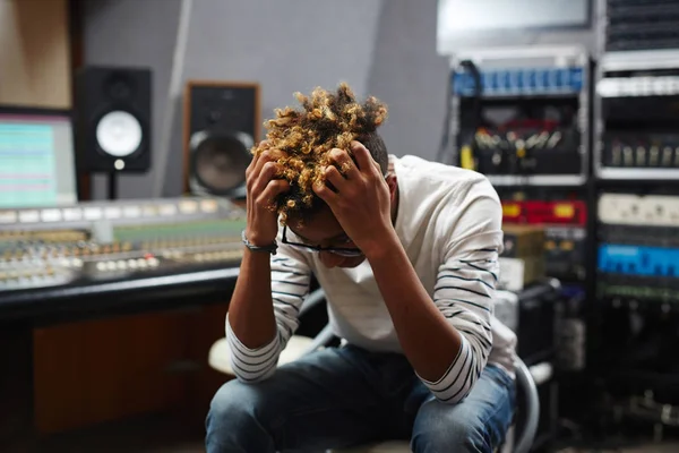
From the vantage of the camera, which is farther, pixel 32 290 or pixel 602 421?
pixel 602 421

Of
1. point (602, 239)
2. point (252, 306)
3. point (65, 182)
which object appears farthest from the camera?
point (602, 239)

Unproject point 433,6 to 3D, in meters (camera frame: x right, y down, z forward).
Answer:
(0.41, -0.95, 3.43)

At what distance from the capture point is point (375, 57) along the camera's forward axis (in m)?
3.45

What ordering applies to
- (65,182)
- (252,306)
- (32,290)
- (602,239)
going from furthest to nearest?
(602,239) → (65,182) → (32,290) → (252,306)

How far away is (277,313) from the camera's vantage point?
1.39 metres

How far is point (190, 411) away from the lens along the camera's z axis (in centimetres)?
296

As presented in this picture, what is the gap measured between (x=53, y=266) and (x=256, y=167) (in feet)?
3.02

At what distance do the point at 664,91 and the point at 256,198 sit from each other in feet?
6.71

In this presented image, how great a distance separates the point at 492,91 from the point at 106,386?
1758mm

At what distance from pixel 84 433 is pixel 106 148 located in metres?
0.97

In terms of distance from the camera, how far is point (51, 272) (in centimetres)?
183

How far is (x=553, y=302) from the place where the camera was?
252 cm

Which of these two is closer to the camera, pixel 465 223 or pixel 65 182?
pixel 465 223

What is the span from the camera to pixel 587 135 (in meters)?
2.86

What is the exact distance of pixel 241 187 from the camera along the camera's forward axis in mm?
2779

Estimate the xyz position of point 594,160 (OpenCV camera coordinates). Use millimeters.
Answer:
(922, -239, 2873)

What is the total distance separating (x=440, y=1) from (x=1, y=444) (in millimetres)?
2236

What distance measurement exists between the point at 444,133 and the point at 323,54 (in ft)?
2.04

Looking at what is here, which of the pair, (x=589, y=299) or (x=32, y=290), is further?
(x=589, y=299)

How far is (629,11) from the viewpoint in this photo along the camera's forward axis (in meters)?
2.77

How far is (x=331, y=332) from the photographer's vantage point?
1615 mm

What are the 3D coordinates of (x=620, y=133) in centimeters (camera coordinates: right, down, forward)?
(100, -33, 283)
